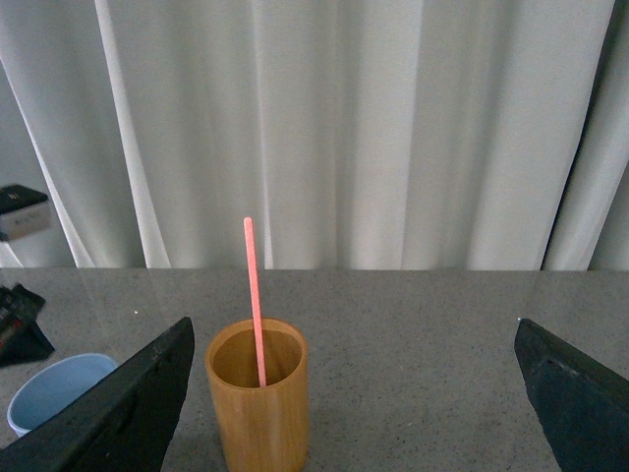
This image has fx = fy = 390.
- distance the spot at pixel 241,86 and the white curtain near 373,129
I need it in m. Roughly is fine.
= 0.19
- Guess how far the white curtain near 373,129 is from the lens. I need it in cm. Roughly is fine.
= 52
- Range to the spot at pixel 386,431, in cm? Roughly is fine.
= 39
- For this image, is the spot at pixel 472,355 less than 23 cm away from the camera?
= No.
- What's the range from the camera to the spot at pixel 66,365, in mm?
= 332
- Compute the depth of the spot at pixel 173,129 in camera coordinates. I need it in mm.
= 534
